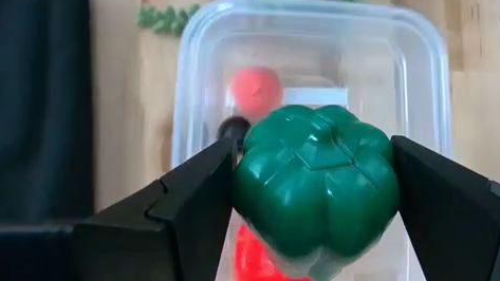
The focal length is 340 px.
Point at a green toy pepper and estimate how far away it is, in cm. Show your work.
Pixel: (317, 182)
Endpoints: (268, 115), (367, 249)
Size in pixels = √((367 - 268)² + (249 - 115)²) = 167 px
Actual size ≈ 4.5 cm
Depth = focal length · actual size / size in pixels = 340 · 4.5 / 167 = 9.2 cm
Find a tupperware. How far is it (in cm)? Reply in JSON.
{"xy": [354, 55], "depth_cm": 25.1}
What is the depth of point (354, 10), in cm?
16.4
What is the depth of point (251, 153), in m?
0.093
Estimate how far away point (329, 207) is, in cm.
8.3
